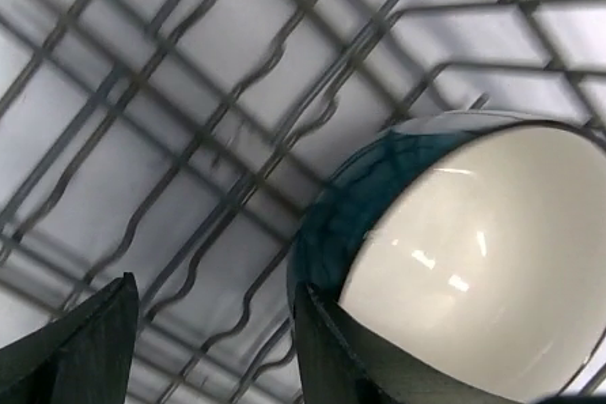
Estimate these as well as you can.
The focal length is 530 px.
the cream-inside dark-rimmed bowl located at 474,246 forward separation from fingertips along the gripper's axis: 1.2 in
the dish rack located at 67,93 forward offset from fingertips along the gripper's axis: 2.4 in
lateral correction for the dish rack located at 67,93: 1.9 in left
the cream-inside dark-rimmed bowl located at 474,246 lateral offset relative to the gripper: 3.4 in right
